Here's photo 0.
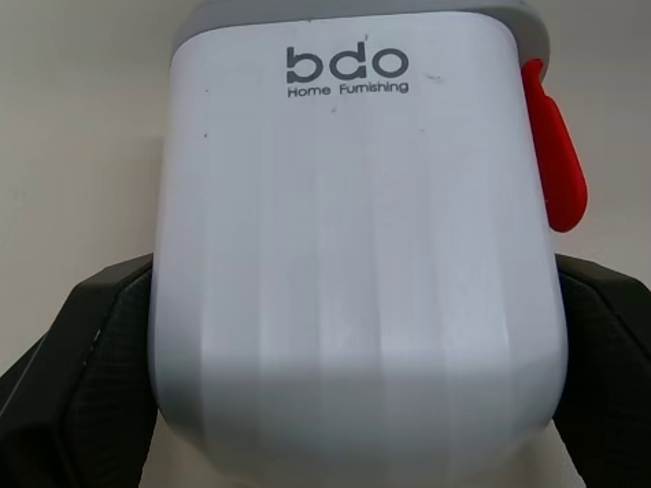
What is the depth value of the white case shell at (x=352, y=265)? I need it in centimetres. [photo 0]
7.1

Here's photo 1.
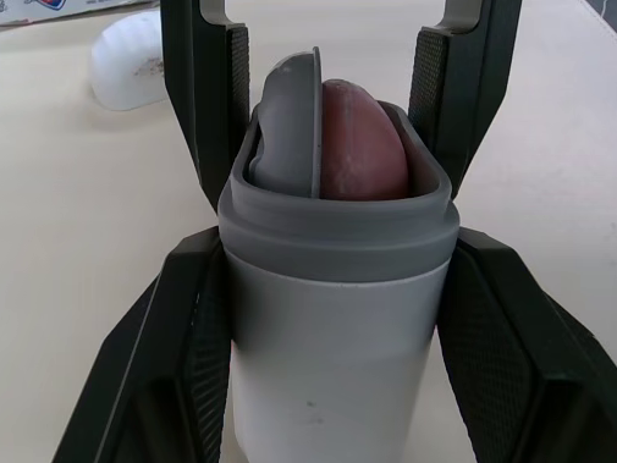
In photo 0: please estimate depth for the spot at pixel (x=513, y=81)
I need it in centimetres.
8.7

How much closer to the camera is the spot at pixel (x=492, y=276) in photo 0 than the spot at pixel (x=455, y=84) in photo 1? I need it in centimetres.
2.7

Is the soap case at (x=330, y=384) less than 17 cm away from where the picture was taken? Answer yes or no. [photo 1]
yes

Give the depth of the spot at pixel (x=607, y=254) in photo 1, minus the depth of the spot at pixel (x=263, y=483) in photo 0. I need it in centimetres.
9.6

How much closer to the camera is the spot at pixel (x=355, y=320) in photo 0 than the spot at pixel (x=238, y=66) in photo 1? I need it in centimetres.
3.9

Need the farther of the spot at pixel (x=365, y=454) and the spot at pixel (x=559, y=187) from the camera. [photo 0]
spot at pixel (x=559, y=187)

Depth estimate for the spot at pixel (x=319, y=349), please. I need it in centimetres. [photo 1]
8.1

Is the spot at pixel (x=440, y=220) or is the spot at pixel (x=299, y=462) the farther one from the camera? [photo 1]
spot at pixel (x=299, y=462)

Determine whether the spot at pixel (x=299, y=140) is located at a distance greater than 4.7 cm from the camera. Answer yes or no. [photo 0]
yes

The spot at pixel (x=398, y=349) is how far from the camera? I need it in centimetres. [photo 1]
8.4

